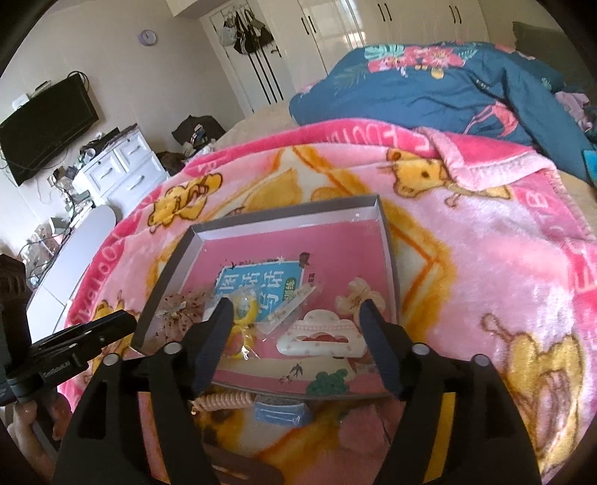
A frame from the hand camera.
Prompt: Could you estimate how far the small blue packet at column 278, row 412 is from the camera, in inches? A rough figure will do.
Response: roughly 6 inches

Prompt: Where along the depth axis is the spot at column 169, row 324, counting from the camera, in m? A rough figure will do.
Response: roughly 0.23 metres

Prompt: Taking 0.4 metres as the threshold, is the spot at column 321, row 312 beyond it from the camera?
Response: nope

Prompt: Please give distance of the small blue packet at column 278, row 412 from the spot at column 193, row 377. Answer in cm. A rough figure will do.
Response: roughly 12 centimetres

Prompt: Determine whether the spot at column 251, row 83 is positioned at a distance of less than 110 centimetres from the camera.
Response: nope

